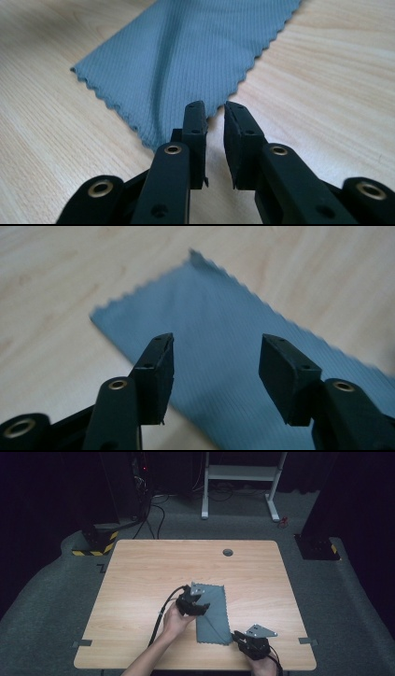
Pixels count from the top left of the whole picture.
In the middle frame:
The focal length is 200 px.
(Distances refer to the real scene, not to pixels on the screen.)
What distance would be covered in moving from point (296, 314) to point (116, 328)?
0.16m

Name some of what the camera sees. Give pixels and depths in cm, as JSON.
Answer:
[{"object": "grey cloth", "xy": [224, 342], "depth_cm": 16.8}]

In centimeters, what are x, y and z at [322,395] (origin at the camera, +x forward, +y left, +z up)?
(6.6, -4.2, -1.9)

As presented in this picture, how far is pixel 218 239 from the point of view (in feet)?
0.76

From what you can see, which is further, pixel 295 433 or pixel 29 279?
pixel 29 279

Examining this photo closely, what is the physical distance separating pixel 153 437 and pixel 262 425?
0.07 m

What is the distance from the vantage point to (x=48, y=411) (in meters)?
0.14

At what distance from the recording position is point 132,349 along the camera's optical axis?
0.540 feet

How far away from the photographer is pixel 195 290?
0.636 feet

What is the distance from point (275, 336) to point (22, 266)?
25.6 cm

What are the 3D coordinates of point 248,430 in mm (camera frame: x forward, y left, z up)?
(136, -35, -63)

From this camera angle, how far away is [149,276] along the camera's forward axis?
0.20 metres

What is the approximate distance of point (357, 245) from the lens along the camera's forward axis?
22.7cm

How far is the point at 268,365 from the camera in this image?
0.300 ft

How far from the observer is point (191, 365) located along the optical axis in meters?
0.16

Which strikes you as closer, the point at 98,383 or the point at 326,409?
the point at 326,409

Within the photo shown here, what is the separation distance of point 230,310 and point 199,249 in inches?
3.41
